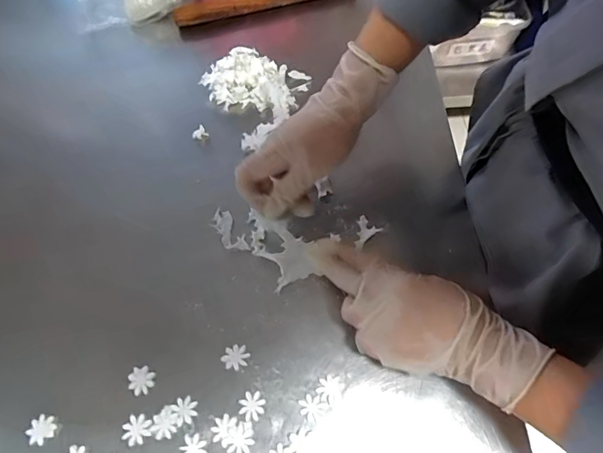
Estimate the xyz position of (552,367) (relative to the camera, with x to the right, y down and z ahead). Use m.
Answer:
(0.158, 0.088, 0.266)

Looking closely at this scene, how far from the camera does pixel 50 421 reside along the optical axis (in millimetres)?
333

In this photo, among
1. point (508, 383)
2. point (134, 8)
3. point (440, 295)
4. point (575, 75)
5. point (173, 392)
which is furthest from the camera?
point (134, 8)

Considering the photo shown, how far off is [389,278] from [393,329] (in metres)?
0.037

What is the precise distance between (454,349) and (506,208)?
0.109m

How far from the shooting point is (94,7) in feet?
1.827

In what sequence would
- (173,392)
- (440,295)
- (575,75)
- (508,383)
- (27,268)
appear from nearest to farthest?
(575,75) < (508,383) < (440,295) < (173,392) < (27,268)

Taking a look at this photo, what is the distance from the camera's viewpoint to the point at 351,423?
325 mm

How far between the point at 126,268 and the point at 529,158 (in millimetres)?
547

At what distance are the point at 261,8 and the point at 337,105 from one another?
11.62 inches

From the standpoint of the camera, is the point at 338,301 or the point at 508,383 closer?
the point at 508,383

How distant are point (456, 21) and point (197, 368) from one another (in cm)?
33.1

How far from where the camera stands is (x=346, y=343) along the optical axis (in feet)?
1.159

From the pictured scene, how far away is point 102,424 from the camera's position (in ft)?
1.085

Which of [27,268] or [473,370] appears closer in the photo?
[473,370]

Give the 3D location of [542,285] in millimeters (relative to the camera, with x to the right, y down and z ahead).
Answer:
(167, 41, 293)

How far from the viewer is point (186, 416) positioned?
0.332 metres

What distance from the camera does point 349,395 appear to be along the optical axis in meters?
0.333

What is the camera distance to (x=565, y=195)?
0.899 ft

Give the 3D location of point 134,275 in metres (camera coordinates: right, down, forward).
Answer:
(-0.251, 0.073, 0.634)

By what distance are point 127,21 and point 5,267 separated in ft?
1.172

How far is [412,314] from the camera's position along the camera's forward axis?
1.004ft
